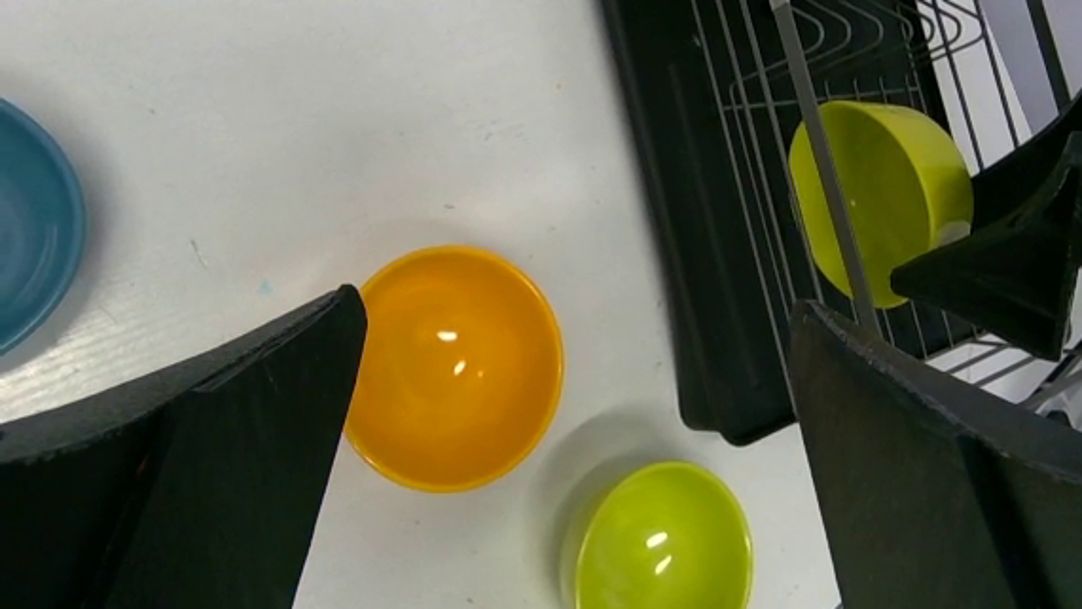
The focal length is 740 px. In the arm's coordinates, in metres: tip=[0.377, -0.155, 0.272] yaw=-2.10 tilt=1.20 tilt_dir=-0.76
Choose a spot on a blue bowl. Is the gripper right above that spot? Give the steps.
Blue bowl: at (44, 224)
Where the gripper would land: (326, 371)
Offset right in the picture ≈ -0.121 m
Offset up in the picture ≈ 0.052 m
Picture right, in the arm's axes = (cos(yaw), sin(yaw)) = (cos(-2.10), sin(-2.10)) = (-0.505, -0.863)
Picture up, in the arm's axes = (-sin(yaw), cos(yaw)) = (0.863, -0.505)
Move = offset right × picture right + offset up × picture up = -0.121 × (-0.505, -0.863) + 0.052 × (0.863, -0.505) = (0.106, 0.078) m
Goal = tip + move = (0.377, -0.155) + (0.106, 0.078) = (0.483, -0.077) m
Distance to move = √(0.106² + 0.078²) = 0.132 m
Lined up (within 0.02 m)? 0.132 ≥ 0.02, so no
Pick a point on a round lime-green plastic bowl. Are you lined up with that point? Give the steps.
Round lime-green plastic bowl: at (658, 556)
Where the gripper would land: (326, 371)
Offset right in the picture ≈ 0.186 m
Offset up in the picture ≈ -0.095 m
Picture right, in the arm's axes = (cos(yaw), sin(yaw)) = (cos(-2.10), sin(-2.10)) = (-0.505, -0.863)
Picture up, in the arm's axes = (-sin(yaw), cos(yaw)) = (0.863, -0.505)
Move = offset right × picture right + offset up × picture up = 0.186 × (-0.505, -0.863) + (-0.095) × (0.863, -0.505) = (-0.176, -0.113) m
Goal = tip + move = (0.377, -0.155) + (-0.176, -0.113) = (0.201, -0.268) m
Distance to move = √((-0.176)² + (-0.113)²) = 0.209 m
Lined up (within 0.02 m)? 0.209 ≥ 0.02, so no
